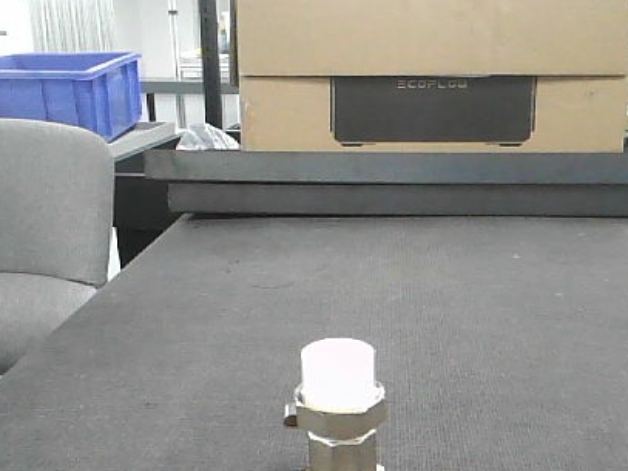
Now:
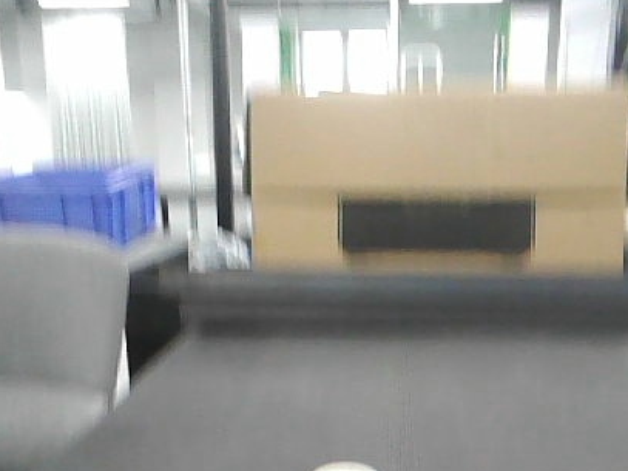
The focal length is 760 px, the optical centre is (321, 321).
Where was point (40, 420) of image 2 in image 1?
[31, 310]
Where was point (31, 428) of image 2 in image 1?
[22, 318]
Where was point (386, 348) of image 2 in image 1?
[380, 233]
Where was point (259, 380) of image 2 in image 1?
[251, 264]
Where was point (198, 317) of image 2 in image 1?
[187, 203]
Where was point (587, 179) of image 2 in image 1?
[591, 55]
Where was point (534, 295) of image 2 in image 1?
[532, 178]
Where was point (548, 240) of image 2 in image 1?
[548, 120]
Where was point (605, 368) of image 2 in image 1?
[601, 250]
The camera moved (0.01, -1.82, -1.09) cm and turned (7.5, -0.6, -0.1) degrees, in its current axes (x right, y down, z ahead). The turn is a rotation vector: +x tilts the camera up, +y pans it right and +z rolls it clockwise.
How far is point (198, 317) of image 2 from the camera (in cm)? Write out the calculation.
Same point in image 1: (187, 203)
Lens distortion: small
Corrected for the turn = (187, 203) rotated by (-7.5, 0.6, 0.1) degrees = (197, 303)
Disparity in y = 303 - 317 = -14 px
Pixels from centre = 303 - 321 = -18 px
Depth = (focal length * move down - pixels from centre * move ahead) / disparity = (760 * (-1.82) - (-18) * (-1.09)) / (-14) = (-1383.2 - 19.62) / (-14) = -1402.82 / (-14) = 100.2 cm
